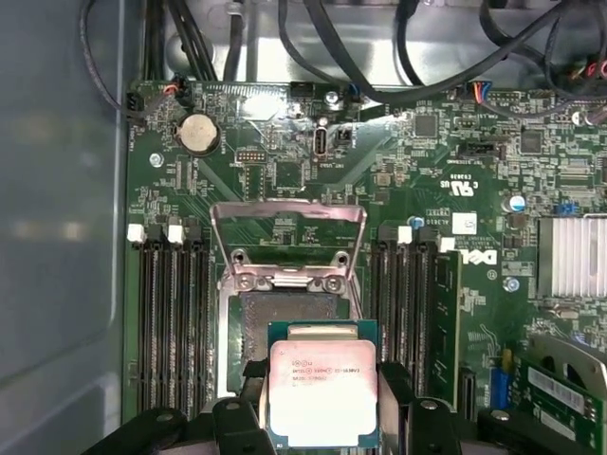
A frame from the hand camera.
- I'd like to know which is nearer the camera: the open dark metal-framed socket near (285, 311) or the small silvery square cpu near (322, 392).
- the small silvery square cpu
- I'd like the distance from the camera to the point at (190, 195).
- 20.7 cm
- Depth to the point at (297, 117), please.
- 20.7 cm
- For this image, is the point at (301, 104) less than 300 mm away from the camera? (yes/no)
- yes
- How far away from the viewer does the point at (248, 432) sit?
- 9.2 cm
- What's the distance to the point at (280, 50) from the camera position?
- 22.1 cm
